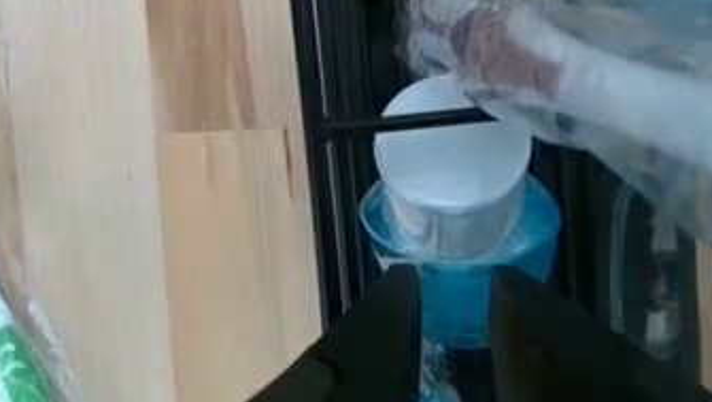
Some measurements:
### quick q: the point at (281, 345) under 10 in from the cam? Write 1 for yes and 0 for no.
1

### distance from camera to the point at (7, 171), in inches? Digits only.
8.2

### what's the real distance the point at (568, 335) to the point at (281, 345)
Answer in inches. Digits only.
5.3

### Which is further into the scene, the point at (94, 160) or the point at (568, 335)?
point at (94, 160)

